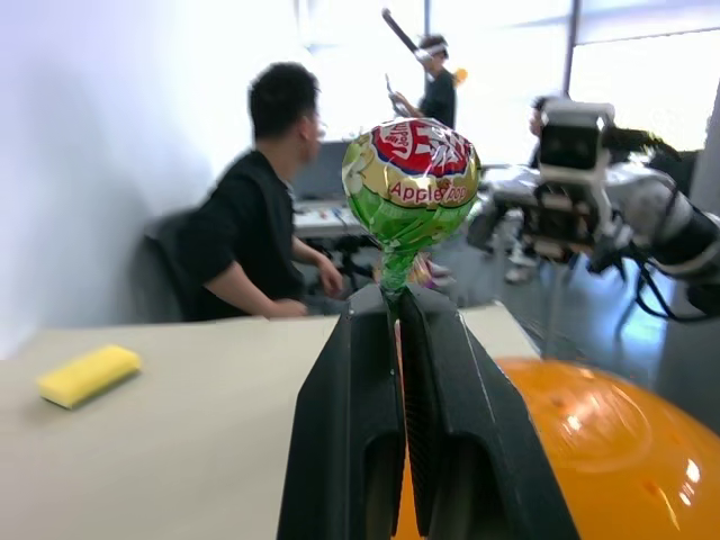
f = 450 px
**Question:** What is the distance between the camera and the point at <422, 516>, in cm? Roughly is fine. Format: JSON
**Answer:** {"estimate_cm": 7}

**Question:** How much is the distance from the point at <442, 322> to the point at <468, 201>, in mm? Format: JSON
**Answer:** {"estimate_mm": 25}

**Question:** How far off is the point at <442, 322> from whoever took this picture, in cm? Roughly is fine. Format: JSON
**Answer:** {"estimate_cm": 8}

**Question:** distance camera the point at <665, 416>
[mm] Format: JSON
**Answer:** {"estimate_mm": 179}

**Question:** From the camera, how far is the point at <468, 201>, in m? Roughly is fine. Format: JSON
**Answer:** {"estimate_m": 0.09}

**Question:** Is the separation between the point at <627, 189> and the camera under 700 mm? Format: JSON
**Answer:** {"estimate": true}

